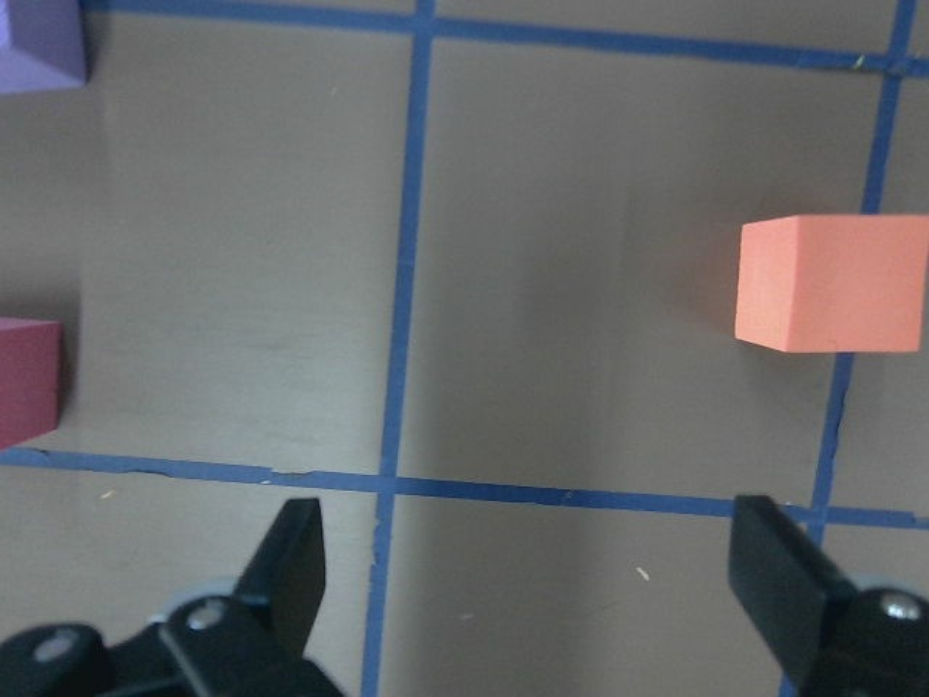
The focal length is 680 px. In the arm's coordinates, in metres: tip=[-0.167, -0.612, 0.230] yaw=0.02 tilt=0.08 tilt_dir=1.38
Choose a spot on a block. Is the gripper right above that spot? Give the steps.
Block: pixel (831, 283)
Where the gripper would land: (500, 370)
Gap right in the image: about 0.144 m
Gap up in the image: about 0.045 m
Image right, in the arm's axes = (cos(yaw), sin(yaw)) = (cos(0.02), sin(0.02)) = (1.000, 0.020)
Image up, in the arm's axes = (-sin(yaw), cos(yaw)) = (-0.020, 1.000)
Move = gap right * image right + gap up * image up = 0.144 * (1.000, 0.020) + 0.045 * (-0.020, 1.000) = (0.143, 0.048) m
Goal = tip + move = (-0.167, -0.612) + (0.143, 0.048) = (-0.024, -0.564) m
Length of the move = sqrt(0.143^2 + 0.048^2) = 0.151 m
Lined up (within 0.02 m)? 0.151 >= 0.02, so no
